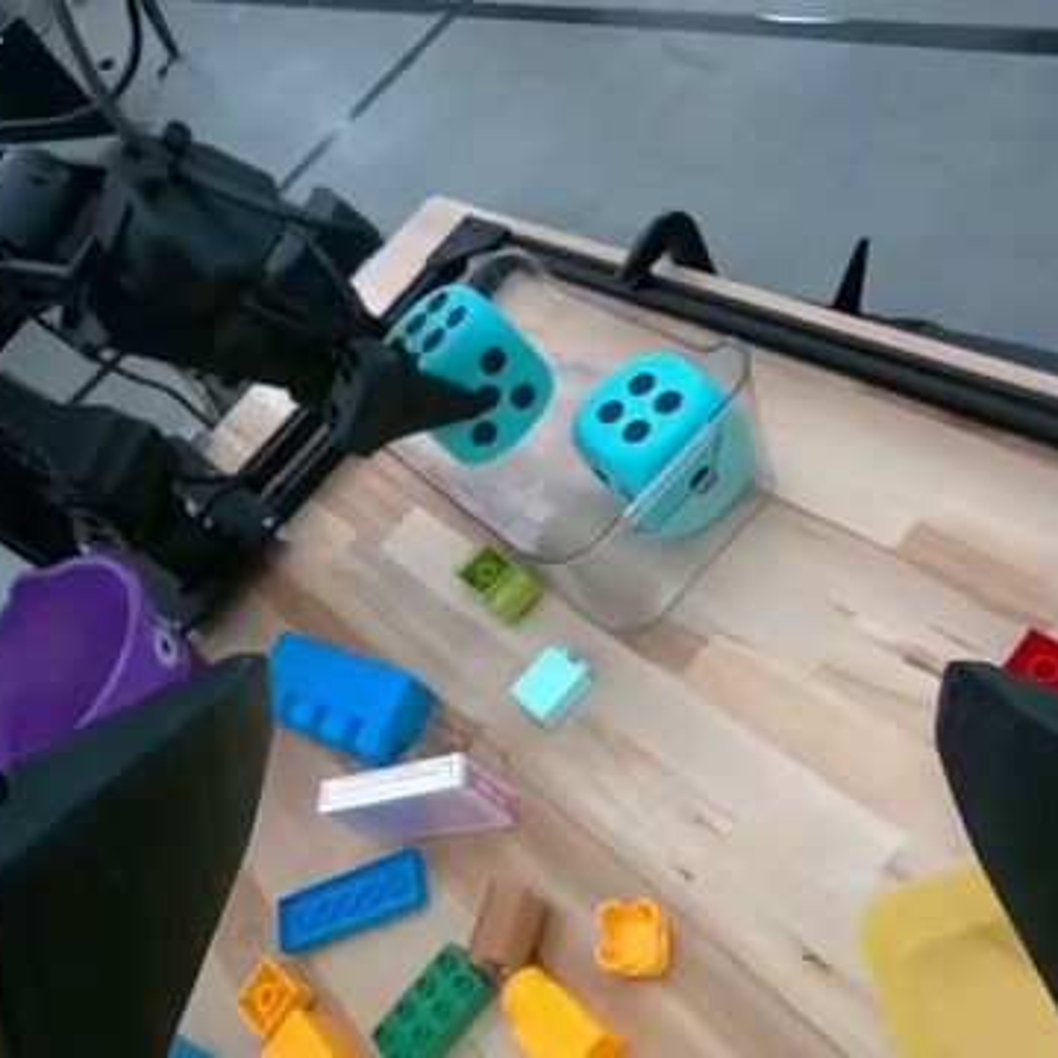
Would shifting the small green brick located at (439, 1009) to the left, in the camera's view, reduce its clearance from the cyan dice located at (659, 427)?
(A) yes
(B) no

(B) no

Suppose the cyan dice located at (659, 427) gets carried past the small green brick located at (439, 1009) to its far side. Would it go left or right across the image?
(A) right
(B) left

(B) left

